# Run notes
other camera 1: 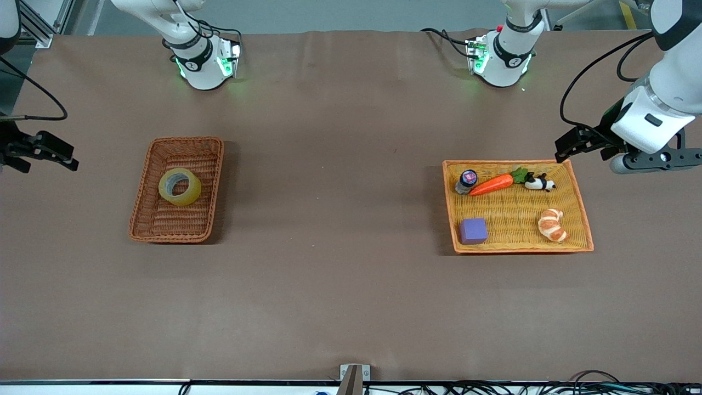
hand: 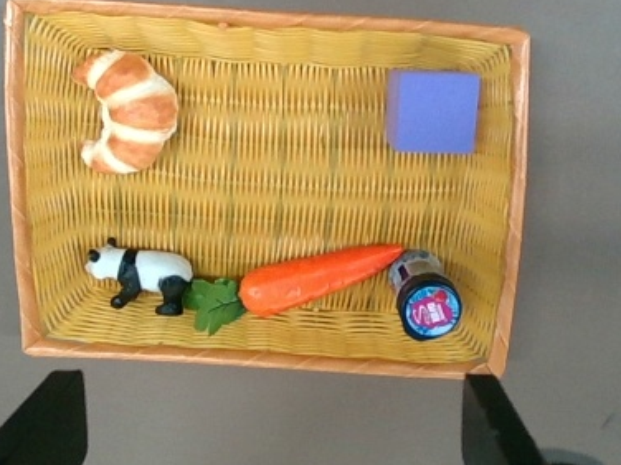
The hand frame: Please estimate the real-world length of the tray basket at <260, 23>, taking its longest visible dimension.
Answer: About 40.1 centimetres, I think.
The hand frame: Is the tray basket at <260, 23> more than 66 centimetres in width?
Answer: no
